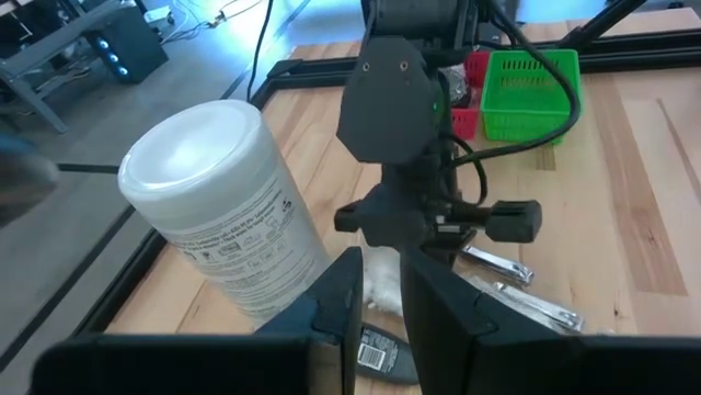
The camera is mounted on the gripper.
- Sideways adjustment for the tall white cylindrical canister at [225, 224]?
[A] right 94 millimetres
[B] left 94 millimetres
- B
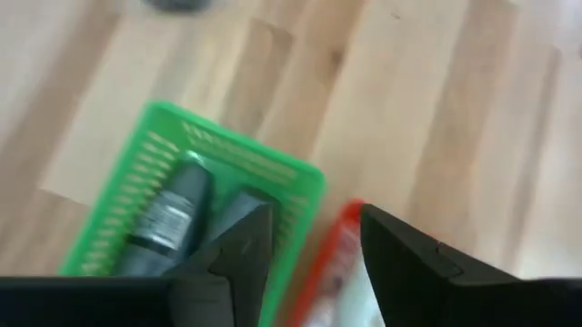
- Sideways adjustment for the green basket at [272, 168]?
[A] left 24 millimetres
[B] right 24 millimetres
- A
